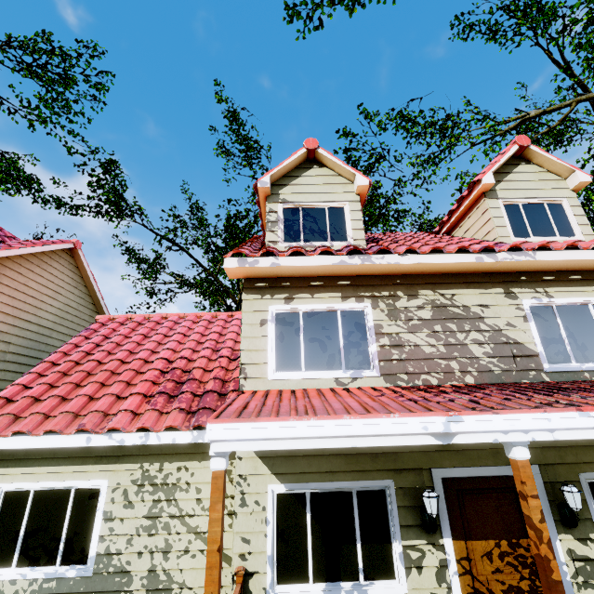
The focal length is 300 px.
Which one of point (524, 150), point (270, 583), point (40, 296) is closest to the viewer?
point (270, 583)

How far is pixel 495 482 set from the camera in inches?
189

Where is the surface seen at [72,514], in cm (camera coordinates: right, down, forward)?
(-403, 390, 534)

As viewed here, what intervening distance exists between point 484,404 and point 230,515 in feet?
15.3

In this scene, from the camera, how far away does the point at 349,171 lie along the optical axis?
22.0ft

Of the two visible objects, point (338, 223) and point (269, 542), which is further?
point (338, 223)

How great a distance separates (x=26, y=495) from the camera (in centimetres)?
543

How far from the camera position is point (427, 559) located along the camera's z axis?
4391 mm

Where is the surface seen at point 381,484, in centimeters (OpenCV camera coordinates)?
(134, 298, 472)

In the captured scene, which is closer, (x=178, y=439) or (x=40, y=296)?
(x=178, y=439)

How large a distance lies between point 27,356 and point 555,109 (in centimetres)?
2074

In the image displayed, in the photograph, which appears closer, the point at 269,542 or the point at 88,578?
the point at 269,542

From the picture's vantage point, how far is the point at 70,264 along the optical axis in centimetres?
1086

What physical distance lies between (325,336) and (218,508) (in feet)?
10.7

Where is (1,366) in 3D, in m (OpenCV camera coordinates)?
(-8.15, 1.92, 8.20)

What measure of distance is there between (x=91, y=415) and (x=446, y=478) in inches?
250

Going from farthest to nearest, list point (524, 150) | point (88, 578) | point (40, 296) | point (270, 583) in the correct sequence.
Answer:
point (40, 296), point (524, 150), point (88, 578), point (270, 583)

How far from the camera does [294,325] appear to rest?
5716mm

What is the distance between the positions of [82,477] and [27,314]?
6.19 metres

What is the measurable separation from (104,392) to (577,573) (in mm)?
8611

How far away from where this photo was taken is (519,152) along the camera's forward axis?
7.13 m

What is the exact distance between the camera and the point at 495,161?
270 inches

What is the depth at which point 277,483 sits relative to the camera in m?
4.72
